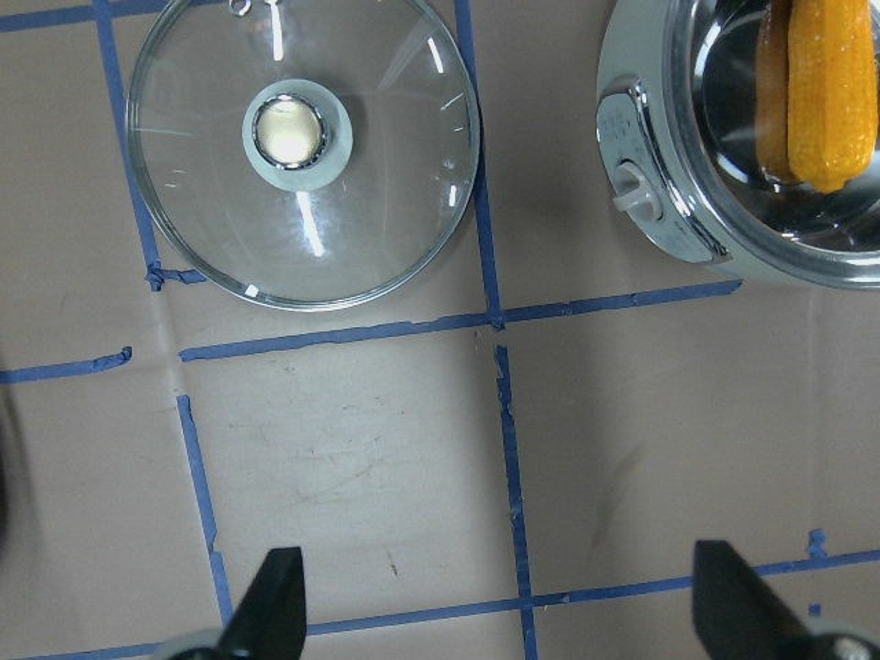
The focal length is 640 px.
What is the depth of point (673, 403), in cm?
48.5
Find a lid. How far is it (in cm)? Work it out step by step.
Pixel: (206, 206)
Endpoints: (129, 156), (479, 156)
Span in pixels = 479 − 129 = 350 px
Actual span ≈ 23.8 cm
Depth = focal length × actual span ÷ span in pixels = 640 × 23.8 ÷ 350 = 43.5 cm
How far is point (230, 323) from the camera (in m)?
0.461
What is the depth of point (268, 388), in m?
0.472
